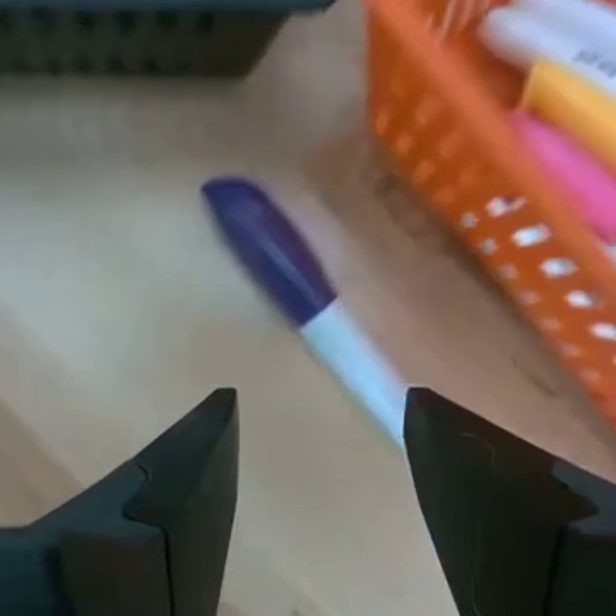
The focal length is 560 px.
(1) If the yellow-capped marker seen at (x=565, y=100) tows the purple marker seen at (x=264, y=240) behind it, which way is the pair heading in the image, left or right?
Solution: Right
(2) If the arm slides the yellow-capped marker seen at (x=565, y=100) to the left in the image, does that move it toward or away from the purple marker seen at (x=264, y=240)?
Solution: Toward
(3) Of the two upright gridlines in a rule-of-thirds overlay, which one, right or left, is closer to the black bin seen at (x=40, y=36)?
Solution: Left
